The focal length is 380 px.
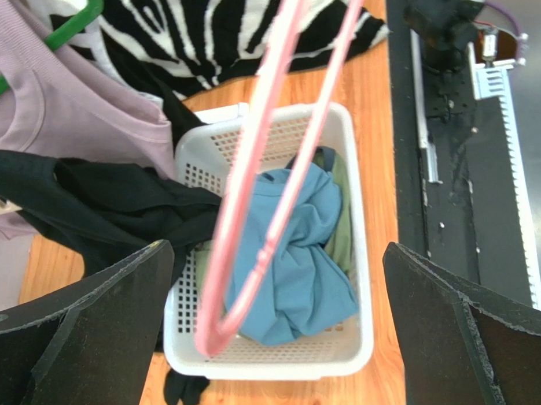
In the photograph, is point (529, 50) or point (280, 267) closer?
point (280, 267)

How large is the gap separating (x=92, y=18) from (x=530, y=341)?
386 mm

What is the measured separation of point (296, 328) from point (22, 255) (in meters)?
0.591

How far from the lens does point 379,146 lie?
1.910ft

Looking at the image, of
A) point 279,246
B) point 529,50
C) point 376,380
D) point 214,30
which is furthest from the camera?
point 214,30

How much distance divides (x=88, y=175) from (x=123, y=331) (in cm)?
39.1

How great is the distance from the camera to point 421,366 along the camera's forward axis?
107 mm

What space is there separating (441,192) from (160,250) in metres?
0.485

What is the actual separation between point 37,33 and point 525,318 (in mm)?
394

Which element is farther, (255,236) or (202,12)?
(202,12)

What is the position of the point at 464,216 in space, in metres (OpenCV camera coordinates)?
(0.266, 0.020, 0.506)

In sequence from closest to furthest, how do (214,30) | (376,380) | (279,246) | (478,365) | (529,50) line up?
1. (478,365)
2. (279,246)
3. (376,380)
4. (529,50)
5. (214,30)

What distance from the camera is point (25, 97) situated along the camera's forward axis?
14.24 inches

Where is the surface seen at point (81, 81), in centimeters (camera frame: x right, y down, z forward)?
(-18.9, -12.2, 38.1)

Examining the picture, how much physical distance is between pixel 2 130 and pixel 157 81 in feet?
0.596

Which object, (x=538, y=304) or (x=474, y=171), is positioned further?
(x=474, y=171)

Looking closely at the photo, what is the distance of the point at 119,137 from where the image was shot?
44.9cm

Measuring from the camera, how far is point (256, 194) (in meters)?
0.450

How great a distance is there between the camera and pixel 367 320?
1.356 ft

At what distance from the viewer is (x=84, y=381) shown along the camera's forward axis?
8.3cm

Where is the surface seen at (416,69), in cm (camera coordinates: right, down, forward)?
(23.5, -21.5, 59.9)

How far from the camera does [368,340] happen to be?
1.336ft

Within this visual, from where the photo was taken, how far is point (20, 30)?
12.22 inches
